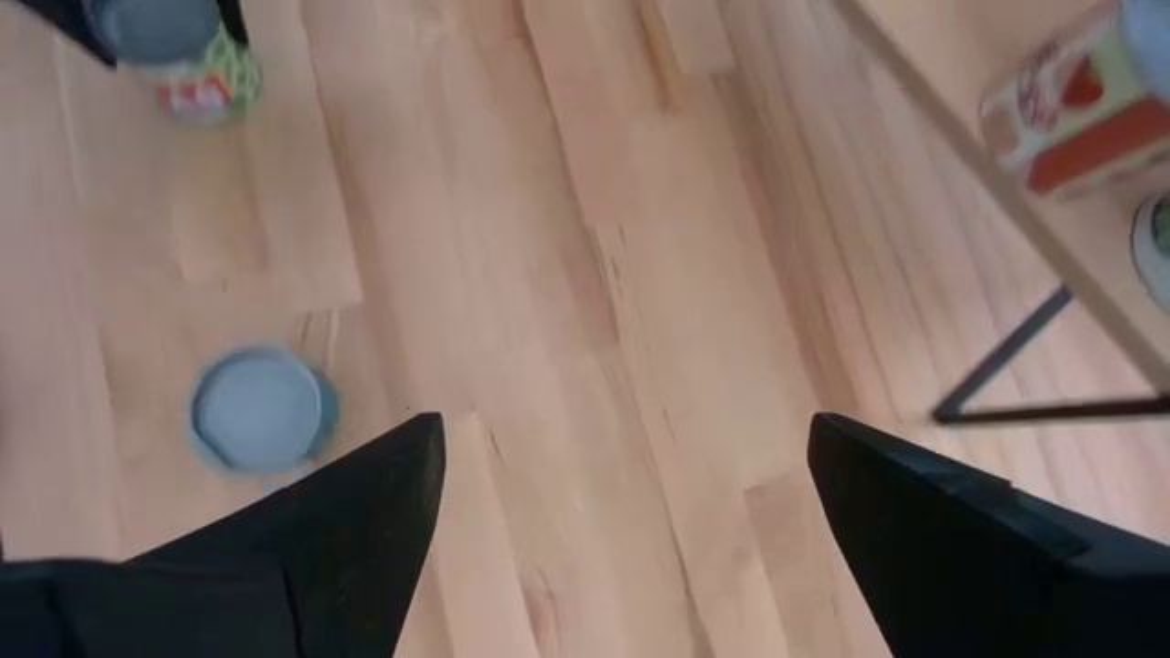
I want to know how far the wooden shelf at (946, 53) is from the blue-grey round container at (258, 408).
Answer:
Looks like 359 mm.
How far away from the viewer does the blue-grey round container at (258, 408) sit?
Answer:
I'd estimate 297 mm.
